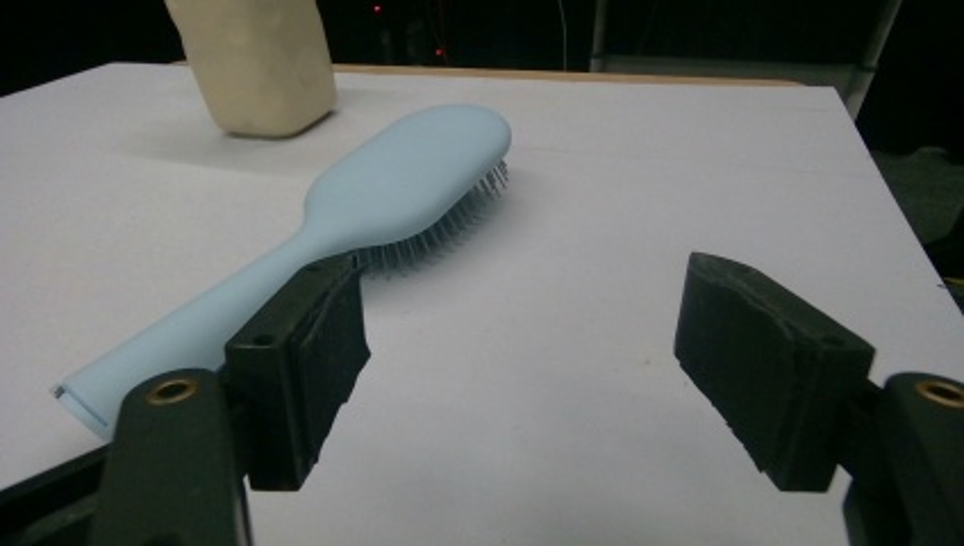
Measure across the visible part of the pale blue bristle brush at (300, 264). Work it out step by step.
True size ≈ 20.7 cm
Opposite edges: (84, 422), (501, 118)
Apparent size = √((501 − 84)² + (422 − 118)²) = 516 px
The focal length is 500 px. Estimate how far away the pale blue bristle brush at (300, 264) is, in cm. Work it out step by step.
Depth = focal length × true size ÷ apparent size = 500 × 20.7 ÷ 516 = 20.1 cm
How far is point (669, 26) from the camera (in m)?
1.404
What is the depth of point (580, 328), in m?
0.195
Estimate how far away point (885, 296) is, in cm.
19.9
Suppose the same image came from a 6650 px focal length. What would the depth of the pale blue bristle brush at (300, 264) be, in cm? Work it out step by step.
Depth = focal length × true size ÷ apparent size = 6650 × 20.7 ÷ 516 = 266.8 cm
